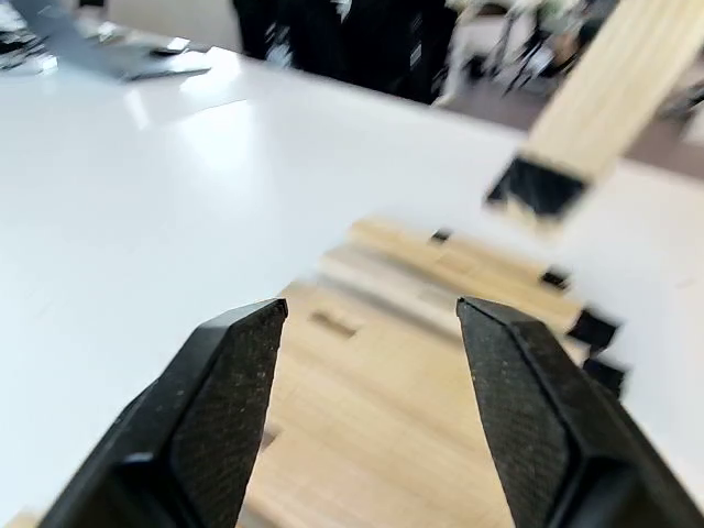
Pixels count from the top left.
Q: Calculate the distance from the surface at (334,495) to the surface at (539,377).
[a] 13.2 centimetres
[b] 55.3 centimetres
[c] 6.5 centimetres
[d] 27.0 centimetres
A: [a]
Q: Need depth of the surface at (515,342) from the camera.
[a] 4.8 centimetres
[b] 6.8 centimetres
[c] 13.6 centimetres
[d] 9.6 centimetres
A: [b]
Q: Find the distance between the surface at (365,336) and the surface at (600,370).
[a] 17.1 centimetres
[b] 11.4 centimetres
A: [a]
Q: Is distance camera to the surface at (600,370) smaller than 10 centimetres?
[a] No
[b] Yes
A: [a]
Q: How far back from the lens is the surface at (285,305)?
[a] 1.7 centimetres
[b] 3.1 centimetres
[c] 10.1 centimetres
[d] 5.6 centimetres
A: [c]
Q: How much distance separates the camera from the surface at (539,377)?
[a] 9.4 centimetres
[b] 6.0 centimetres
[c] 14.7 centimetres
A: [b]
